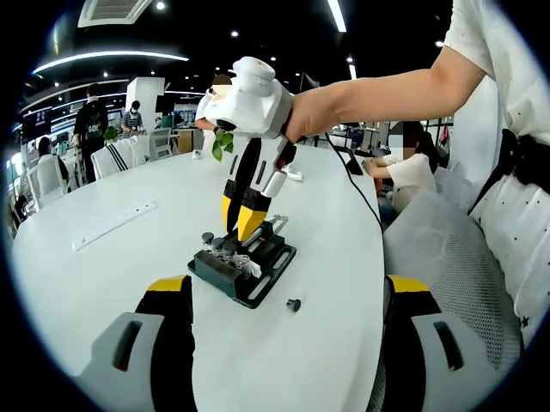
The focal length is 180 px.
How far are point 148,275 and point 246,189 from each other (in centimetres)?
20.4

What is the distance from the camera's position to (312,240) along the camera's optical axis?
325 mm

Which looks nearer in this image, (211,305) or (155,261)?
(211,305)

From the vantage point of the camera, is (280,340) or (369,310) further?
(369,310)

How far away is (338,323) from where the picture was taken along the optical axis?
0.561 feet

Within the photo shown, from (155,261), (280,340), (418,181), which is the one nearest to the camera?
(280,340)

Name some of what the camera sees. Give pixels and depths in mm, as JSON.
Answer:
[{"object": "loose stopper", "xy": [294, 304], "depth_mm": 185}, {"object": "vise", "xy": [245, 279], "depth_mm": 201}]

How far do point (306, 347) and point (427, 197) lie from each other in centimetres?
31.8

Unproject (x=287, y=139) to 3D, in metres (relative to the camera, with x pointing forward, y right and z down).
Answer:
(0.178, 0.005, -0.063)

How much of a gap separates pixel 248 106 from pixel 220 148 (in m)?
0.53

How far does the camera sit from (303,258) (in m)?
0.28

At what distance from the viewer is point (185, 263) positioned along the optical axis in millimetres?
238

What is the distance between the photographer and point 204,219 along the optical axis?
360mm

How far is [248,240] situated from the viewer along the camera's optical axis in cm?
25.6

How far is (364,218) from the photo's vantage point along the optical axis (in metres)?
0.42

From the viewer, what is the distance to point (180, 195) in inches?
17.85

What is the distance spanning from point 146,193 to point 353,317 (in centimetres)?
59.7

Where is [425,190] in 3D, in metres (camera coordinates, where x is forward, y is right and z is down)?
(0.274, 0.284, -0.020)
